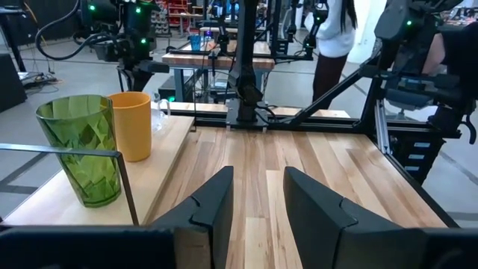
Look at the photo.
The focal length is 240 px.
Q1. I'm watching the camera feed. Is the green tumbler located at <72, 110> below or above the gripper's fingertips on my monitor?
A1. In the image, the green tumbler located at <72, 110> is above the gripper's fingertips.

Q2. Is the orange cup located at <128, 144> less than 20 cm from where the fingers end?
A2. nope

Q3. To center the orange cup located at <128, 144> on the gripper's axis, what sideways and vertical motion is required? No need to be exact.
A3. Shift 22 cm left and 11 cm down.

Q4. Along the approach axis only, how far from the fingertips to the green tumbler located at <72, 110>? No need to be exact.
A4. 25 cm forward.

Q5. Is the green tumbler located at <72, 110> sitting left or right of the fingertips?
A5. Left, that's it.

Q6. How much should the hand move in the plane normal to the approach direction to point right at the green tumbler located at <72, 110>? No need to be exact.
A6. You'd move 26 cm left and 3 cm down.

